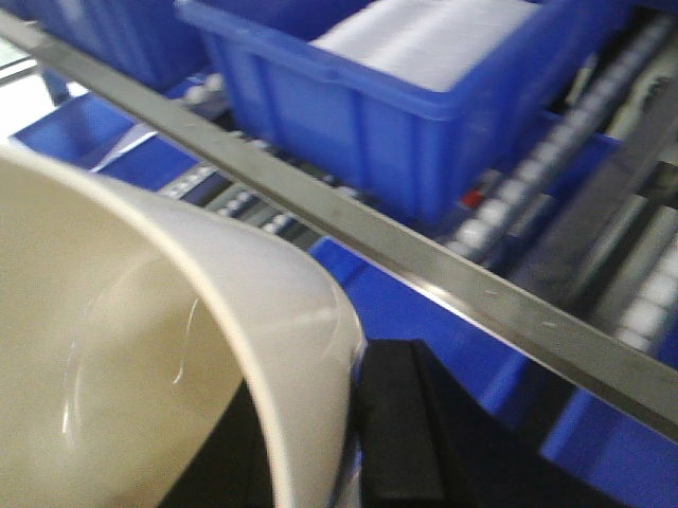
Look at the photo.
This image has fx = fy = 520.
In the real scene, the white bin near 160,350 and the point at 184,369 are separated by 1.0 cm, point to point.
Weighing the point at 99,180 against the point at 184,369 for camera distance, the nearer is the point at 99,180.
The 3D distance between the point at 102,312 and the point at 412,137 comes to 38.8 cm.
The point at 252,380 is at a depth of 7.5 cm.
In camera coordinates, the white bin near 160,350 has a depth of 16.6 cm.
